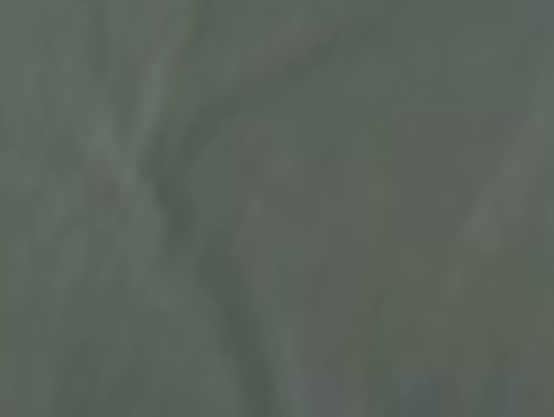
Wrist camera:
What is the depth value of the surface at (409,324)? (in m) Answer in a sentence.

Along the camera's viewing axis, the surface at (409,324) is 0.285 meters out.

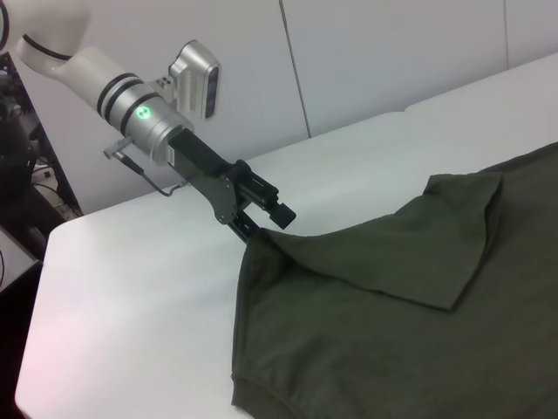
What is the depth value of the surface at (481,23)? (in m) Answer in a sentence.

Along the camera's viewing axis, the surface at (481,23) is 0.930 meters out.

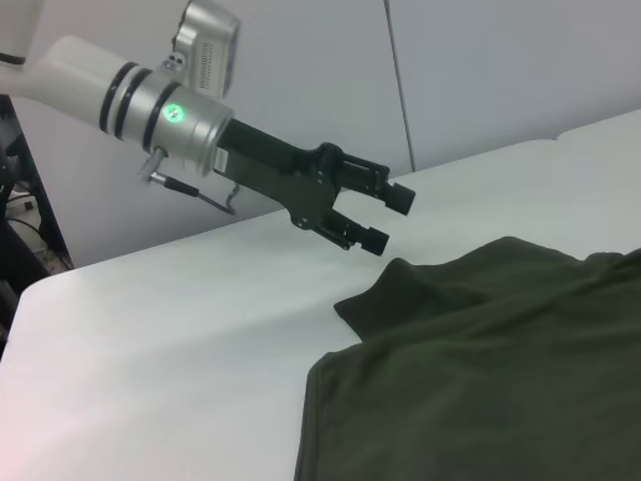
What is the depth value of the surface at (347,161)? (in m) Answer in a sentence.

Along the camera's viewing axis, the surface at (347,161) is 0.556 meters out.

